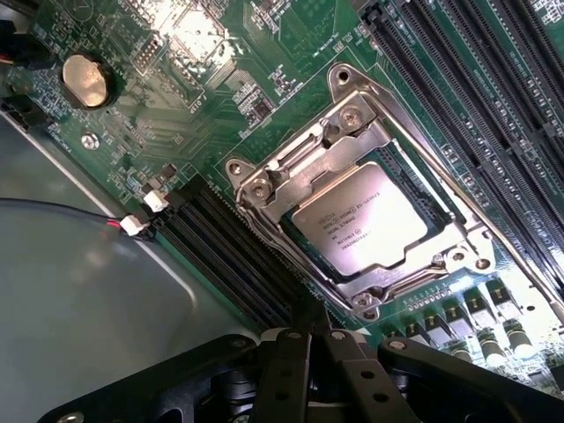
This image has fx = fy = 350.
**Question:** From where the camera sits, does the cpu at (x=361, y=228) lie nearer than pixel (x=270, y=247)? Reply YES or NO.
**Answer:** YES

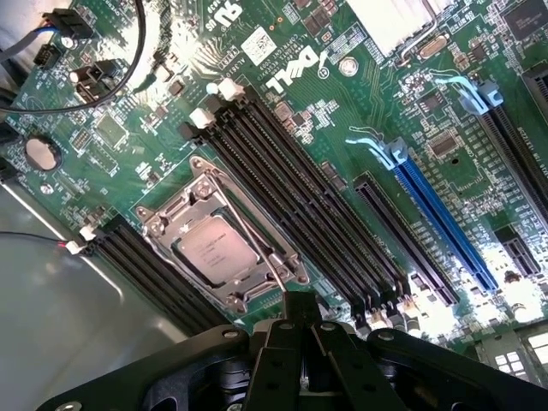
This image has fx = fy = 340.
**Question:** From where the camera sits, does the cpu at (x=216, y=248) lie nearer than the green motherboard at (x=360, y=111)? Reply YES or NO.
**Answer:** NO

